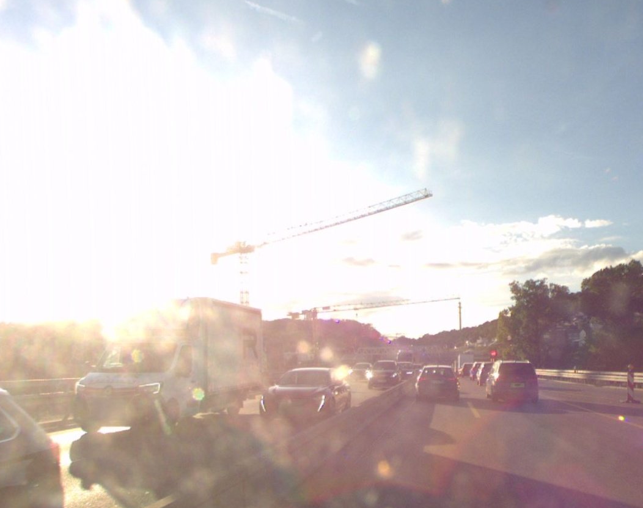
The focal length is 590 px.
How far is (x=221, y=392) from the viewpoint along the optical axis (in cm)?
1657

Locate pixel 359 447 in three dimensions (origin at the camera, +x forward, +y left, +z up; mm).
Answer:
(10526, -668, -3460)

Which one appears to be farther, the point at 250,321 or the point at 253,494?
the point at 250,321

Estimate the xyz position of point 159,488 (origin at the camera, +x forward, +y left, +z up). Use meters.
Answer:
(7.41, 1.96, -2.85)

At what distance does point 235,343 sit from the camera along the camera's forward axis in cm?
1780

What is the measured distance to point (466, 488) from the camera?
6509mm

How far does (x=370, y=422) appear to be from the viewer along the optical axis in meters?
14.0

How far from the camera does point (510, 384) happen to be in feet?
67.2

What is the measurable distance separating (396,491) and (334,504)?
32.8 inches

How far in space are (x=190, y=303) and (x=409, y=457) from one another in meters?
8.72

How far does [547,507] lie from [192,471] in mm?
5210

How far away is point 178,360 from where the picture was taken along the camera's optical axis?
657 inches

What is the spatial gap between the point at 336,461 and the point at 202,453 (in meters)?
2.72

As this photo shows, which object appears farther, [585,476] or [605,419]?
[605,419]

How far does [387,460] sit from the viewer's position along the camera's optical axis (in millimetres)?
8773

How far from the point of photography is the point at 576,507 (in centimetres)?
534

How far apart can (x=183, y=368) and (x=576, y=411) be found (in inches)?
441

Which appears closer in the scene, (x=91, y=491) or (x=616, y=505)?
(x=91, y=491)

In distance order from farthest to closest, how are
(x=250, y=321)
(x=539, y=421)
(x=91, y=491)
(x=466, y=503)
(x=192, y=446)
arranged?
(x=250, y=321) → (x=539, y=421) → (x=192, y=446) → (x=466, y=503) → (x=91, y=491)

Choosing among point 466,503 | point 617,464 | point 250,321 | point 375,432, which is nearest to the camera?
point 466,503

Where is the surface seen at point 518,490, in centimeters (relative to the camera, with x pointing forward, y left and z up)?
(626, -224, -266)

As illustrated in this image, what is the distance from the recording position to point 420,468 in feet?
26.3

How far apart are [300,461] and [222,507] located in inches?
107
